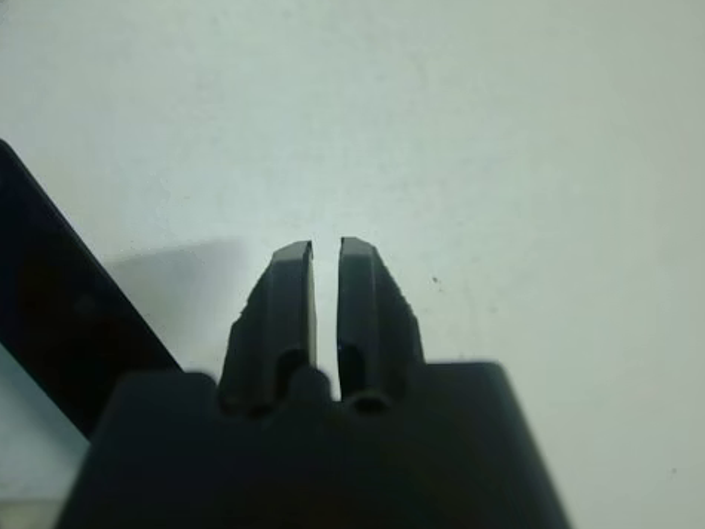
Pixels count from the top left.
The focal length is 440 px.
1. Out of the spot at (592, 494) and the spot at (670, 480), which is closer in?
spot at (592, 494)
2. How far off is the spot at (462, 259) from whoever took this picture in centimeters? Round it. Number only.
20
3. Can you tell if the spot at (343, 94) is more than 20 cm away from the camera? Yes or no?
no
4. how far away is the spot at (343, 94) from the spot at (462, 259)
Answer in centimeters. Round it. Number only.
9
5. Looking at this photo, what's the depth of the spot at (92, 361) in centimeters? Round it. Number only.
12
